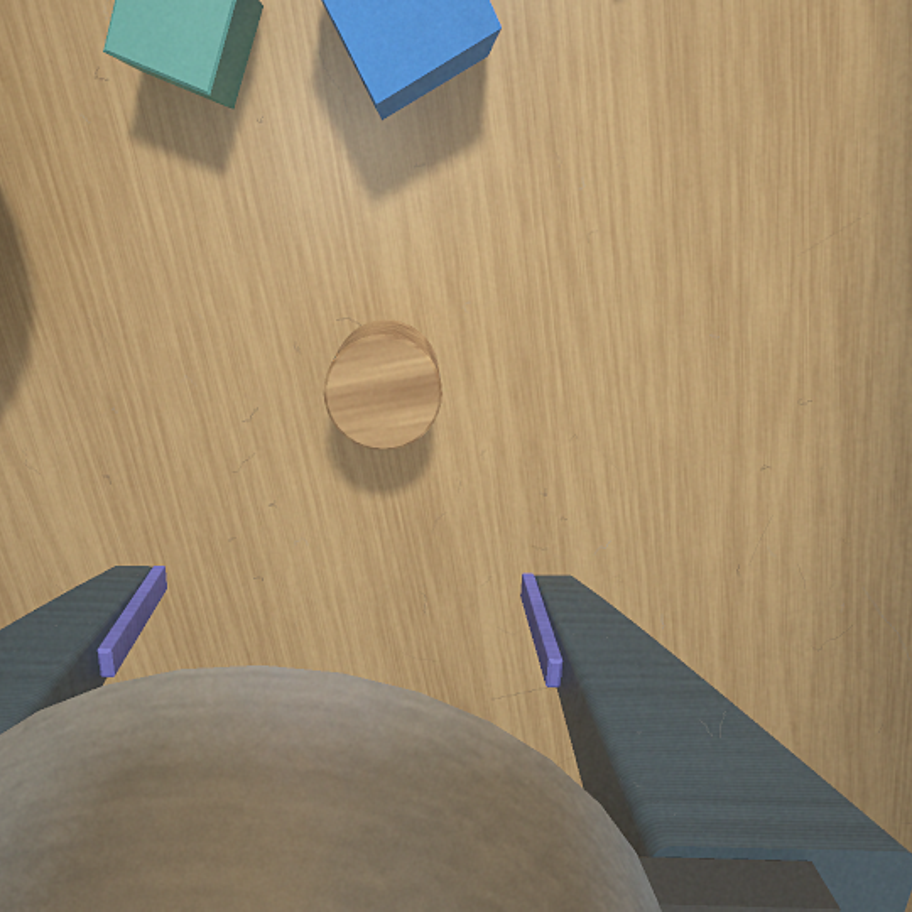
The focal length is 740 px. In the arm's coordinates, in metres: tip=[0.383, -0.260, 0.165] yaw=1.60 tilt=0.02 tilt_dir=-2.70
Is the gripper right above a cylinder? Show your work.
Cylinder: pixel (384, 385)
Spot straight below the gripper: (373, 420)
Gap right in the image ≈ 0.003 m
Gap up in the image ≈ 0.012 m
Image right, in the arm's axes = (cos(yaw), sin(yaw)) = (cos(1.60), sin(1.60)) = (-0.029, 1.000)
Image up, in the arm's axes = (-sin(yaw), cos(yaw)) = (-1.000, -0.029)
Move = gap right × image right + gap up × image up = 0.003 × (-0.029, 1.000) + 0.012 × (-1.000, -0.029) = (-0.012, 0.003) m
Goal = tip + move = (0.383, -0.260) + (-0.012, 0.003) = (0.371, -0.257) m
Distance to move = √((-0.012)² + 0.003²) = 0.012 m
Lined up (within 0.02 m)? 0.012 < 0.02, so yes
